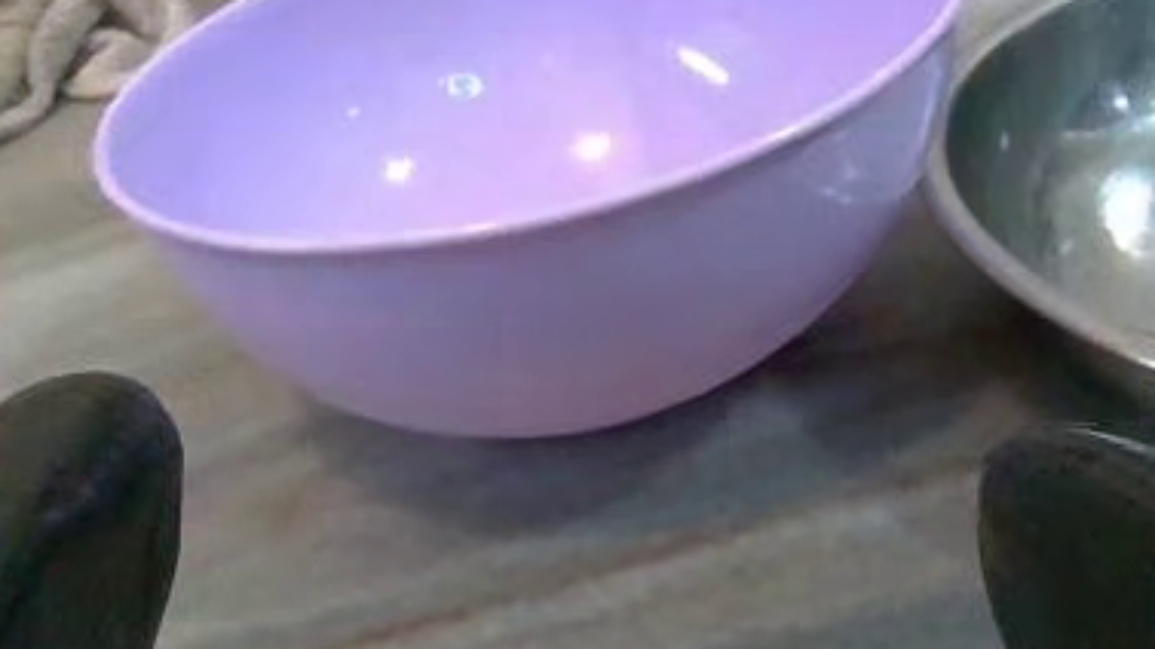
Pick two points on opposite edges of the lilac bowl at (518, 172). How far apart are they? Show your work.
True span ≈ 11.7 cm
Endpoints: (168, 260), (947, 65)
Apparent span = √((947 - 168)² + (260 - 65)²) = 803 px
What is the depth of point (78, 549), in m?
0.078
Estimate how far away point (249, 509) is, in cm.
22.8
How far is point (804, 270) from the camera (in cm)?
17.6
